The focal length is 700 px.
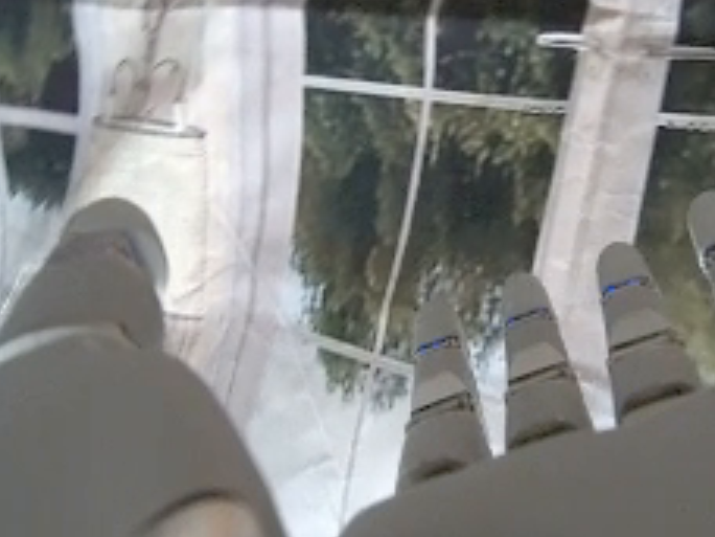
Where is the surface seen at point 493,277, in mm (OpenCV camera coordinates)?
(68, 4, 331)

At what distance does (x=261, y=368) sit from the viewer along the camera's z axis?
1.361ft

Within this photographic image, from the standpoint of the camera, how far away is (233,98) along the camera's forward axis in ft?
1.375

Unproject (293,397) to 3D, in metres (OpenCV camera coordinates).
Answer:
(-0.033, 0.065, 0.397)

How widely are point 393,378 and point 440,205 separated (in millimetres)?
85

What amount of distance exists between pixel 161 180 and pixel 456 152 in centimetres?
20.0

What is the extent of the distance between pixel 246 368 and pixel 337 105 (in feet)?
0.496

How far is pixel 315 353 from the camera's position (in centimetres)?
39.1

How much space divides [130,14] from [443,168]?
243 mm

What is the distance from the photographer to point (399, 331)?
35.9cm

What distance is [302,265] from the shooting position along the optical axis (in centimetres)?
40.5

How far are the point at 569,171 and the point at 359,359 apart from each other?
0.141m

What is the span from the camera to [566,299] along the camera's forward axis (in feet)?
1.015

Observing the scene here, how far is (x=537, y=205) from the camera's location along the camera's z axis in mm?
322

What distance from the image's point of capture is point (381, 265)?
371 mm

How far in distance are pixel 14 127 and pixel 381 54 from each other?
31.3cm

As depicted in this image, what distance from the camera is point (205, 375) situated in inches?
17.59

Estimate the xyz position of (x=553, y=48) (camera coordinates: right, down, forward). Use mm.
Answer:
(96, -97, 325)
